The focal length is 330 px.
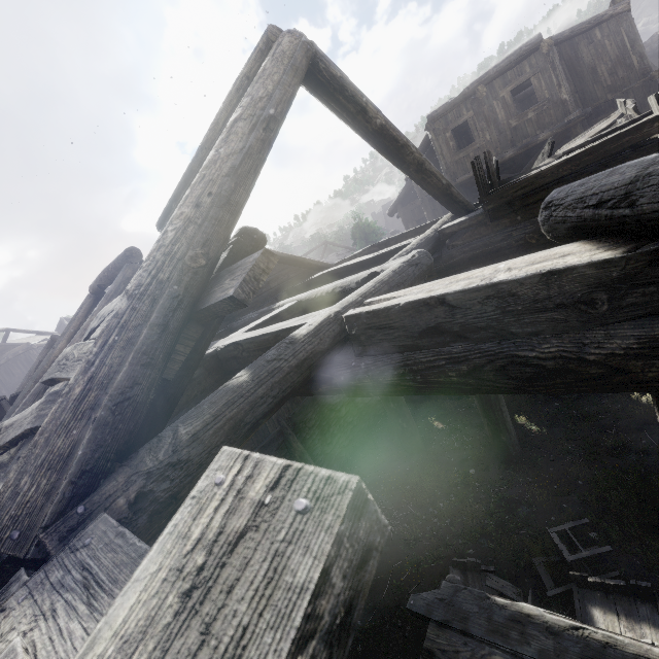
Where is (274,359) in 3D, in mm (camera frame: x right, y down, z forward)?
(-425, 234, 2543)

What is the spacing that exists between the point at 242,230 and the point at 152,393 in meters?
1.63

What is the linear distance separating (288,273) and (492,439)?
22.1 ft

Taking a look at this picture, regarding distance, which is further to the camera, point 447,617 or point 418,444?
point 418,444

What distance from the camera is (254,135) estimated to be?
289 centimetres

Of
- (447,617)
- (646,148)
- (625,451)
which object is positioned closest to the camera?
(447,617)

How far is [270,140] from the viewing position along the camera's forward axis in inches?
120

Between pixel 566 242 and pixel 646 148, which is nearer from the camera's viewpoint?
pixel 566 242

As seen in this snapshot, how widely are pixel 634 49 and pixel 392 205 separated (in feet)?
39.3

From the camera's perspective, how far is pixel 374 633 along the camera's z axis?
5539mm

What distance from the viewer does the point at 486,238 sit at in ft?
18.6

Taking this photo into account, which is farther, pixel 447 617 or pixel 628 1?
pixel 628 1

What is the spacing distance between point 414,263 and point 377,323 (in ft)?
6.55

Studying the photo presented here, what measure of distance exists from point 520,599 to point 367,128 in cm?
764

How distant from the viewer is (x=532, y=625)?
2.87 m

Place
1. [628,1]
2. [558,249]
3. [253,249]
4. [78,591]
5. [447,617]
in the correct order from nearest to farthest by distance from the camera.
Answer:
1. [78,591]
2. [558,249]
3. [253,249]
4. [447,617]
5. [628,1]

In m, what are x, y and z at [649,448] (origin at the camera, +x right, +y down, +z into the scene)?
(6.46, 2.40, 6.66)

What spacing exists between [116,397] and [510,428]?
789 centimetres

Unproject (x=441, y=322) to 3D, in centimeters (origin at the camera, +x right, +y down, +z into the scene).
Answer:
(82, -5, 243)

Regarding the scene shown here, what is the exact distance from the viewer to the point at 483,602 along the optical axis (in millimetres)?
3166

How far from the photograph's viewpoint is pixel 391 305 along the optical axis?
8.55 feet

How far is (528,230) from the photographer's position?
5.25 metres

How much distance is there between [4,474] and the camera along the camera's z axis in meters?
3.44
